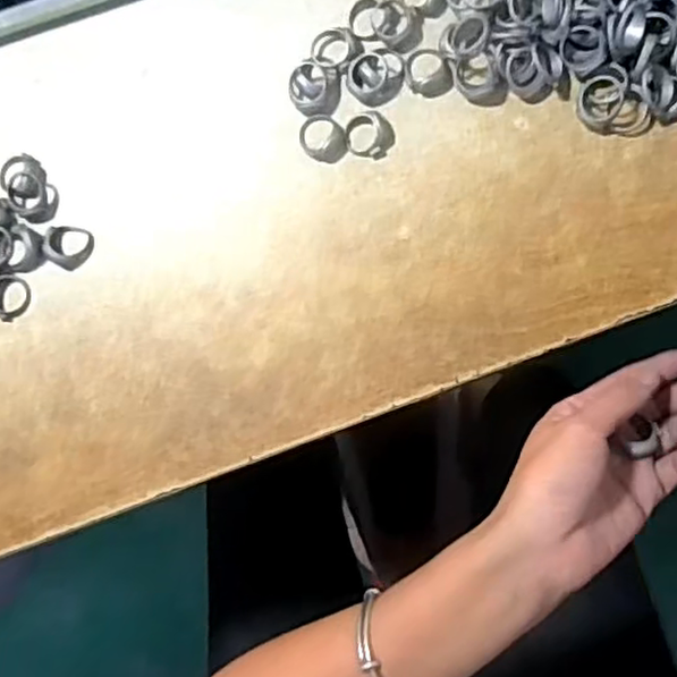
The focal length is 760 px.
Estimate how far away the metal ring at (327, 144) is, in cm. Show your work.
Edge pixels: (299, 139), (346, 139)
Actual size ≈ 2.5 cm
Apparent size = 346 - 299 = 47 px
Depth = focal length × actual size / apparent size = 760 × 2.5 / 47 = 40.4 cm
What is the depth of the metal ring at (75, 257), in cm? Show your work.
Edge pixels: (42, 248), (94, 248)
Actual size ≈ 2.9 cm
Apparent size = 94 - 42 = 52 px
Depth = focal length × actual size / apparent size = 760 × 2.9 / 52 = 42.4 cm
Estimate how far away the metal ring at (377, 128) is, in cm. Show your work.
Edge pixels: (344, 135), (394, 135)
Actual size ≈ 2.7 cm
Apparent size = 394 - 344 = 50 px
Depth = focal length × actual size / apparent size = 760 × 2.7 / 50 = 41.0 cm
